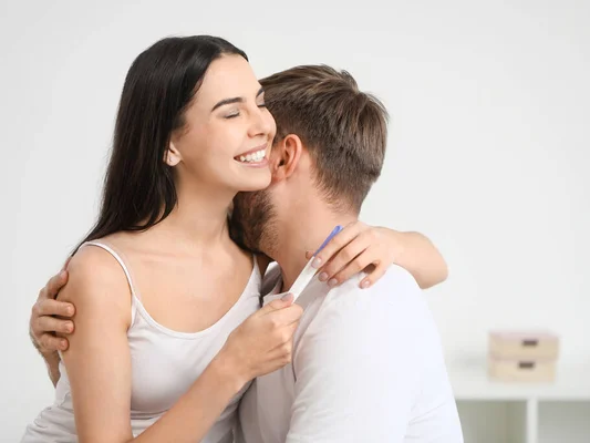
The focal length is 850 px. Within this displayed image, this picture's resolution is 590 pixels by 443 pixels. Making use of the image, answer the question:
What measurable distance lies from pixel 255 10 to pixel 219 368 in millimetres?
2404

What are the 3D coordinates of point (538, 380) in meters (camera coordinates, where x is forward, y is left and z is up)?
(3.44, -0.98, -0.64)

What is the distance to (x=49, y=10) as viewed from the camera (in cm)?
360

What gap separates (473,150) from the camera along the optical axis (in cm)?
366

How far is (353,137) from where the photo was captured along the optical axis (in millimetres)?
1837

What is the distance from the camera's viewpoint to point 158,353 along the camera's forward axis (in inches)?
68.7

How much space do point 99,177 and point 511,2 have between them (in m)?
1.90

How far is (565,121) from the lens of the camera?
3687 mm

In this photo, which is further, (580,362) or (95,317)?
(580,362)

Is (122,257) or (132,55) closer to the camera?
(122,257)

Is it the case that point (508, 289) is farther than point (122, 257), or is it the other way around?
point (508, 289)

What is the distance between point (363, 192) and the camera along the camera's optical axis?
6.16ft

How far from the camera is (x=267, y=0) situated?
3.62 metres

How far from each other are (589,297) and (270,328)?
8.67ft

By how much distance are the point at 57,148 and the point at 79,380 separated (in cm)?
220

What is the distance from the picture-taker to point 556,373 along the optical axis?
3.56 meters

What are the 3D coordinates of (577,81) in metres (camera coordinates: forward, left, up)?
(3.69, -1.22, 0.61)

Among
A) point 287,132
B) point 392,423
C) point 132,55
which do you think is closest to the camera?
point 392,423

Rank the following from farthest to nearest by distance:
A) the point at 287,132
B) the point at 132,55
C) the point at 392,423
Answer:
the point at 132,55 > the point at 287,132 > the point at 392,423

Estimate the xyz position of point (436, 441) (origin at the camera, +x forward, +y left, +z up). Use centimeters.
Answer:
(170, -28, -44)

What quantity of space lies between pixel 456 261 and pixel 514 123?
643 mm

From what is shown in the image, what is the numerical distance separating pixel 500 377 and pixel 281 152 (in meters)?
2.00

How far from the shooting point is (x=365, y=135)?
1856 millimetres
